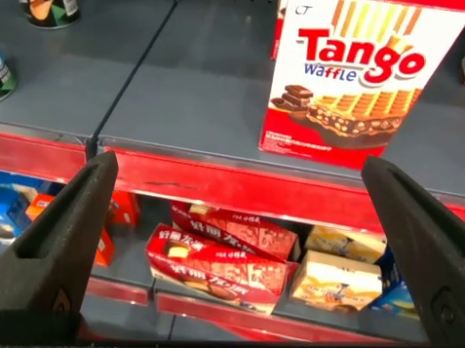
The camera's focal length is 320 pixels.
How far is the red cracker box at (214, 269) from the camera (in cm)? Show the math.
True span ≈ 24.5 cm
Endpoints: (147, 248), (282, 292)
Apparent span = √((282 − 147)² + (292 − 248)²) = 142 px
Depth = focal length × true span / apparent span = 320 × 24.5 / 142 = 55.2 cm
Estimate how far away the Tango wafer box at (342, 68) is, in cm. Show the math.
True span ≈ 9.9 cm
Endpoints: (277, 56), (424, 85)
Apparent span = √((424 − 277)² + (85 − 56)²) = 150 px
Depth = focal length × true span / apparent span = 320 × 9.9 / 150 = 21.1 cm
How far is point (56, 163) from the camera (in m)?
0.308
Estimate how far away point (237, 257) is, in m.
0.564
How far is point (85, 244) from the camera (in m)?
0.091
